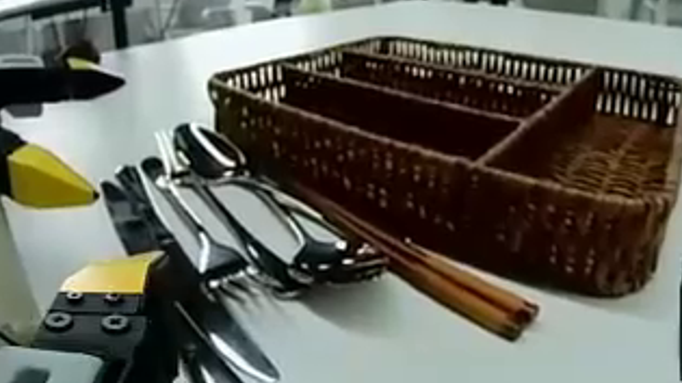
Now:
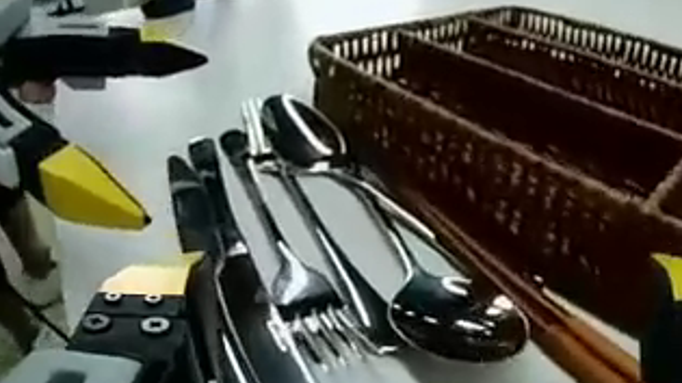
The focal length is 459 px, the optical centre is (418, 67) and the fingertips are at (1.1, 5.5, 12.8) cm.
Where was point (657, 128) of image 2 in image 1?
[498, 116]
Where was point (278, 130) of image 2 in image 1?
[189, 150]
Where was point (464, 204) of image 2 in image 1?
[342, 191]
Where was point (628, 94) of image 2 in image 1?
[482, 96]
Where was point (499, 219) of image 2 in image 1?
[370, 197]
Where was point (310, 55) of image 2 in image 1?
[209, 89]
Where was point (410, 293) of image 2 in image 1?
[304, 255]
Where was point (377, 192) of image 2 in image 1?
[275, 190]
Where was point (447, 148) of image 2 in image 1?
[327, 150]
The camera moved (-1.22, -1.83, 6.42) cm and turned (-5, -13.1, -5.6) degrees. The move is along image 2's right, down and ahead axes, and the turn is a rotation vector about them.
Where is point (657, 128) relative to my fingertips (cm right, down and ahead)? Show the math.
Same point in image 1: (498, 116)
Lens distortion: too large to triangulate
Depth: about 22.2 cm
Right of the camera: about 12.8 cm
Down from the camera: about 3.3 cm
Offset = (right, down, depth) - fingertips = (12.8, 3.3, 22.2) - (1.1, 5.5, 12.8) = (11.7, -2.2, 9.4) cm
Between the fingers? no
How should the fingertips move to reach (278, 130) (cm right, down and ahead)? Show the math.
Same point in image 1: (189, 150)
Lens distortion: too large to triangulate
Depth: about 26.4 cm
Right of the camera: about -8.4 cm
Down from the camera: about 3.8 cm
Offset = (right, down, depth) - fingertips = (-8.4, 3.8, 26.4) - (1.1, 5.5, 12.8) = (-9.5, -1.7, 13.6) cm
Between the fingers? no
